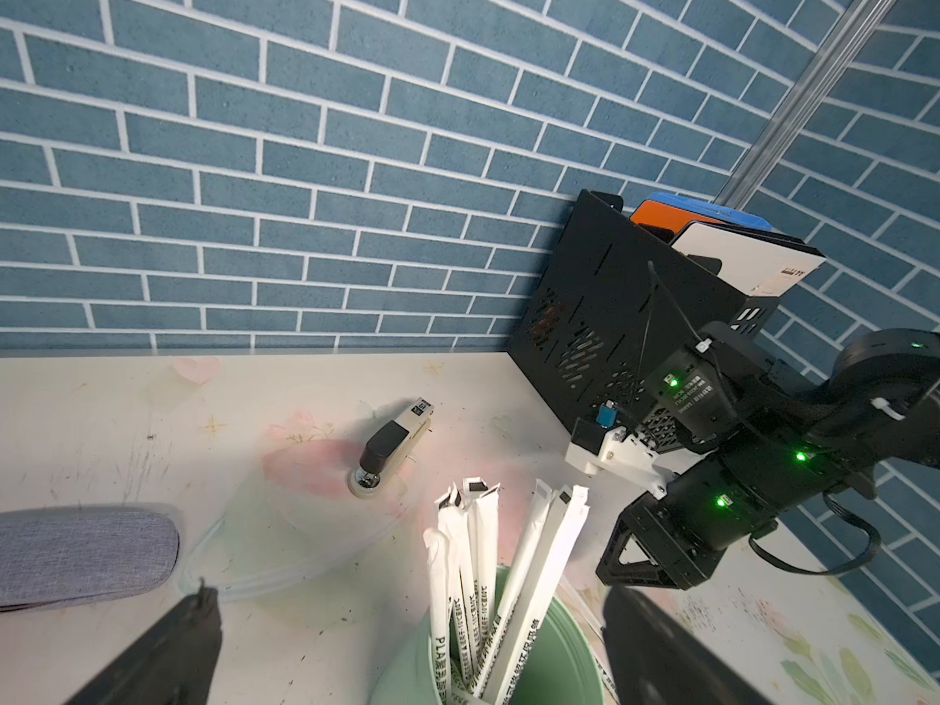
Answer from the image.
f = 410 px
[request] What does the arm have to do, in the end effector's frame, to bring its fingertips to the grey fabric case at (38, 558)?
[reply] 10.9 in to the left / 6.7 in down / 5.9 in forward.
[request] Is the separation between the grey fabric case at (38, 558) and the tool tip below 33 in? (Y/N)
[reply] Y.
